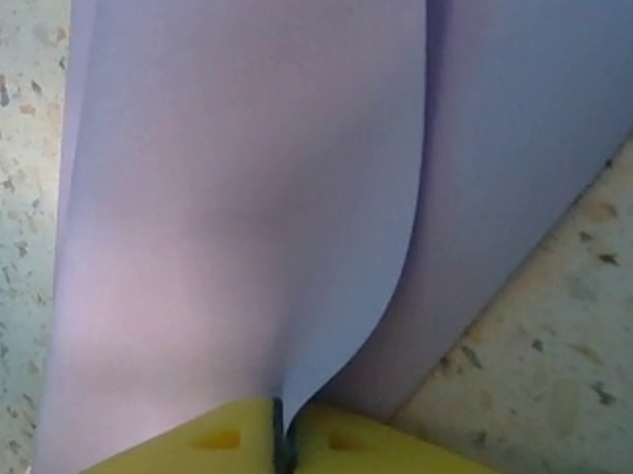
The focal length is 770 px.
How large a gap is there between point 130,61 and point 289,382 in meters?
0.042

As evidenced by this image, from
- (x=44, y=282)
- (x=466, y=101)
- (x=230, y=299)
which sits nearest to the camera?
(x=466, y=101)

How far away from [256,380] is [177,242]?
0.063ft

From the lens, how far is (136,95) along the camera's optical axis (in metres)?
0.088

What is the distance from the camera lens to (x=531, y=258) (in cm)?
7.5

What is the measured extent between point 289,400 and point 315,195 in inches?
0.99

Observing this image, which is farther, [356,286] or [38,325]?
[38,325]

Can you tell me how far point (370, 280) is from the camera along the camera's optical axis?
82 mm

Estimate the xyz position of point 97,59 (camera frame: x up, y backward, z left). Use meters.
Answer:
(0.021, -0.091, 0.027)

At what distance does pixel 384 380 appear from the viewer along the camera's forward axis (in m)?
0.087

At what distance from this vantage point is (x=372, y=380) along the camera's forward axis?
0.088 metres

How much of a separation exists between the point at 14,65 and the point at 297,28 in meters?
0.054

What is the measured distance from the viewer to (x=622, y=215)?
0.225ft

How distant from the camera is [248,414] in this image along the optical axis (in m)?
0.086

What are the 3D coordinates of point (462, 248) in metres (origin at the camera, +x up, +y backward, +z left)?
(-0.001, -0.077, -0.014)

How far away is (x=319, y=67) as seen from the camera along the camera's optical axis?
7.7 centimetres

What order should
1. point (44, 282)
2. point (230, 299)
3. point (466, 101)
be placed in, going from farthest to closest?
point (44, 282), point (230, 299), point (466, 101)

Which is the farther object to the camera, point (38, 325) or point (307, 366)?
point (38, 325)

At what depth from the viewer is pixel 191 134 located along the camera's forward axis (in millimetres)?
86

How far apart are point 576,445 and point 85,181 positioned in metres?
0.064

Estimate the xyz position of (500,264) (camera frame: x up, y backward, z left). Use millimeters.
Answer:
(-3, -76, -18)
